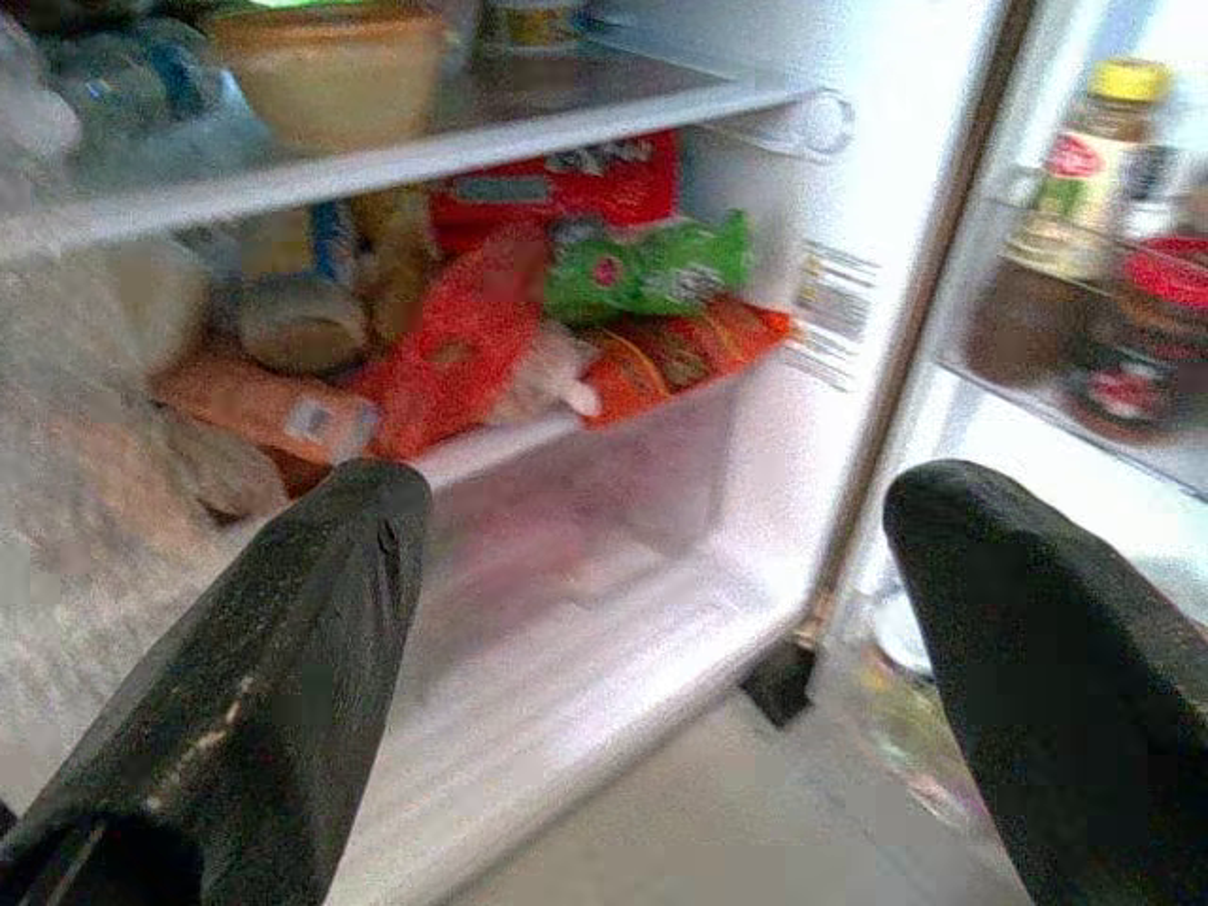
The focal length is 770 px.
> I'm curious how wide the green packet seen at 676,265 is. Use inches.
2.4 inches.
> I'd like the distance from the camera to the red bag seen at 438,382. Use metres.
0.533 metres.
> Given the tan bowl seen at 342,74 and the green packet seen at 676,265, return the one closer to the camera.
The tan bowl.
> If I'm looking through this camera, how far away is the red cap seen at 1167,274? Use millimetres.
388 millimetres.
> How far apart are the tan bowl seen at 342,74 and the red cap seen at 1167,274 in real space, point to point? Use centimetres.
42.4 centimetres.
